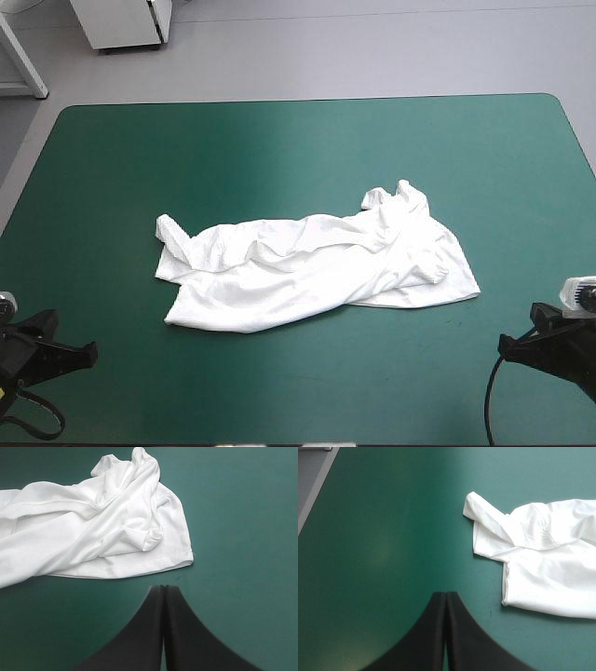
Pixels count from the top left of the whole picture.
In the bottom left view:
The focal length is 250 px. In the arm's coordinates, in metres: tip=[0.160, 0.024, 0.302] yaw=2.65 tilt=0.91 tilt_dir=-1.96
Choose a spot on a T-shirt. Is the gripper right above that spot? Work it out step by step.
T-shirt: pixel (101, 535)
Where the gripper would land: (184, 655)
Offset right in the image ~ -0.124 m
Offset up in the image ~ 0.172 m
Image right, in the arm's axes = (cos(yaw), sin(yaw)) = (cos(2.65), sin(2.65)) = (-0.882, 0.472)
Image up, in the arm's axes = (-sin(yaw), cos(yaw)) = (-0.472, -0.882)
Move = offset right * image right + offset up * image up = -0.124 * (-0.882, 0.472) + 0.172 * (-0.472, -0.882) = (0.028, -0.210) m
Goal = tip + move = (0.160, 0.024) + (0.028, -0.210) = (0.188, -0.186) m
Length of the move = sqrt(0.028**2 + (-0.210)**2) = 0.212 m
Lined up (within 0.02 m)? 0.212 >= 0.02, so no
